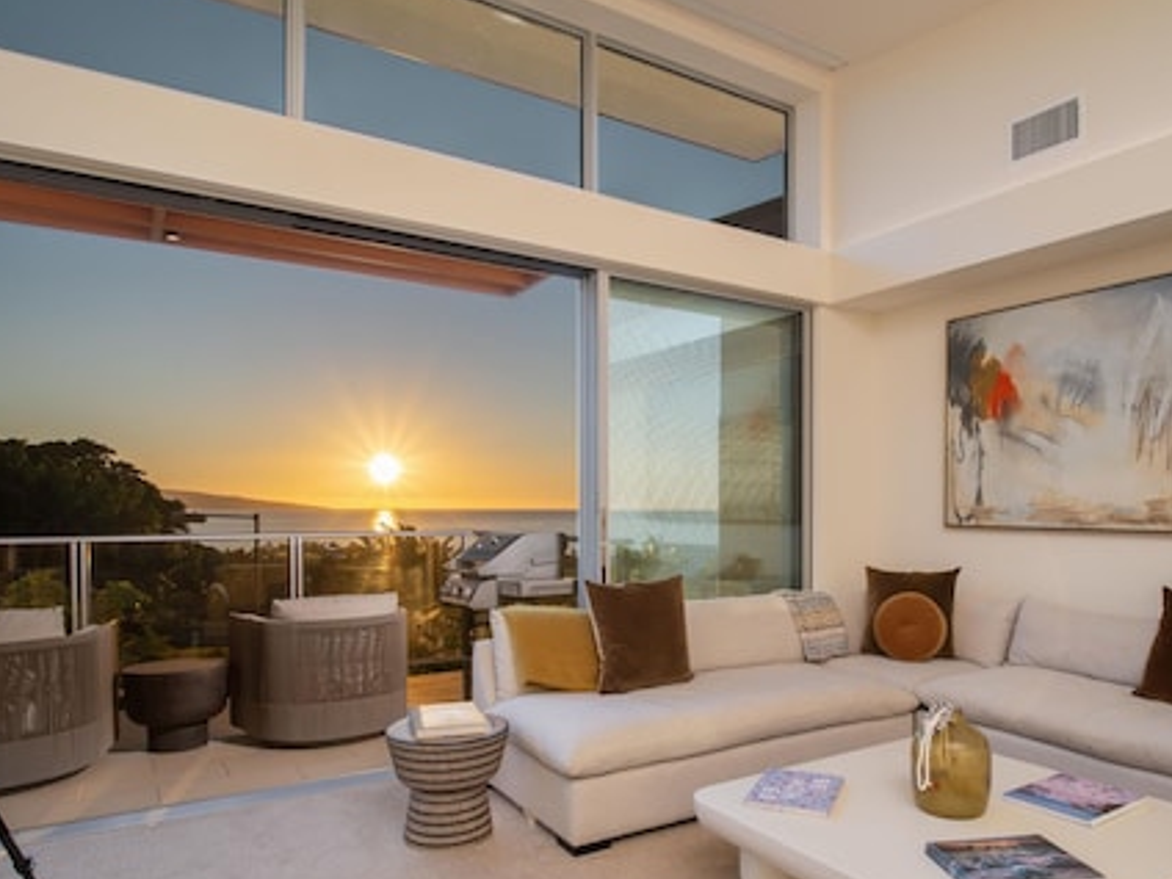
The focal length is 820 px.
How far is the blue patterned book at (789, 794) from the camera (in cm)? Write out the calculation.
Edge pixels: (754, 782), (840, 796)
Actual size: about 25.9 cm
Size in the image = sqrt((840 - 754)^2 + (796 - 782)^2) = 87 px
Depth = focal length * actual size / size in the image = 820 * 25.9 / 87 = 244.1 cm
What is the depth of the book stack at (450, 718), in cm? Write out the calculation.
Edge pixels: (408, 724), (492, 719)
Actual size: about 29.7 cm
Size in the image = sqrt((492 - 408)^2 + (724 - 719)^2) = 84 px
Depth = focal length * actual size / size in the image = 820 * 29.7 / 84 = 289.9 cm
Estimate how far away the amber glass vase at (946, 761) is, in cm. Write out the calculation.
Edge pixels: (950, 704), (950, 820)
Actual size: about 31.8 cm
Size in the image = 820 - 704 = 116 px
Depth = focal length * actual size / size in the image = 820 * 31.8 / 116 = 224.8 cm
